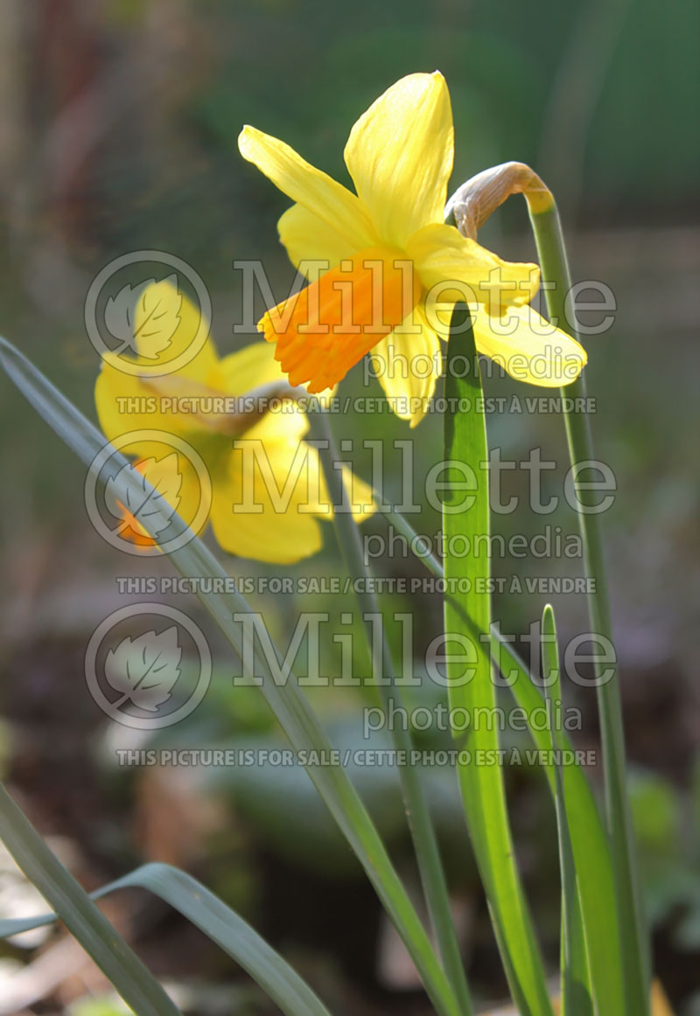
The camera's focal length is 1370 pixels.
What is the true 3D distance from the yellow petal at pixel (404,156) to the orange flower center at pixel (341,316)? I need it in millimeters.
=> 29 mm
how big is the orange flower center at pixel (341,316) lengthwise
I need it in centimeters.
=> 2.9 cm
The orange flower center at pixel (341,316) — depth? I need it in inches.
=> 9.5 in
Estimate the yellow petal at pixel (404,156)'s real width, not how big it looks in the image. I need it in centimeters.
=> 1.9 cm
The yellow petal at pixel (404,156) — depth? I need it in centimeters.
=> 23.5 cm
